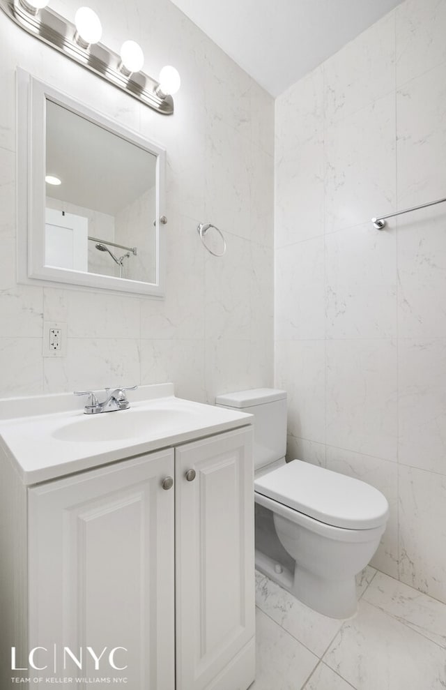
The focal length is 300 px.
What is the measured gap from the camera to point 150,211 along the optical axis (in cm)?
125

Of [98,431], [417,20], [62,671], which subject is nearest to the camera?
[62,671]

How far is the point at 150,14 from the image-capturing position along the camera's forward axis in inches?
50.1

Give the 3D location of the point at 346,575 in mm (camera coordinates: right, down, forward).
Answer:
(453, 842, 1108)

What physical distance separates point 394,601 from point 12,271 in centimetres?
189

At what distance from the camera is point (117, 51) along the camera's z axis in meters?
1.17

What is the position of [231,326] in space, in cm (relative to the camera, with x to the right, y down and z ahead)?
(5, -10, 159)

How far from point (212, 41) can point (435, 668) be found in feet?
8.90

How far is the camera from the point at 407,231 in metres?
1.33

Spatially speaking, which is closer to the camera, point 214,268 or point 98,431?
point 98,431

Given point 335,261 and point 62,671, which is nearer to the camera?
point 62,671

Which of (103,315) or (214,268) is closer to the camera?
(103,315)

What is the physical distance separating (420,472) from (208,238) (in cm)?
142

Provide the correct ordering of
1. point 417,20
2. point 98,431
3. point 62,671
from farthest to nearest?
point 417,20
point 98,431
point 62,671

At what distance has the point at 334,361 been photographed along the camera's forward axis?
5.20ft

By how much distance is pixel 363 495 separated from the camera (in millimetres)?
1184

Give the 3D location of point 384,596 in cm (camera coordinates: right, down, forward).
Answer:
(68, 105, 127)

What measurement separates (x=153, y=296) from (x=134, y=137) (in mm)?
620

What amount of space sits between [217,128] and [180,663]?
203 cm

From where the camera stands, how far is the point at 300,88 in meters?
1.74

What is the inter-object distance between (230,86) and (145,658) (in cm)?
227

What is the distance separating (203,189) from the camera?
146 cm

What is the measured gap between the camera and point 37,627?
0.53 m
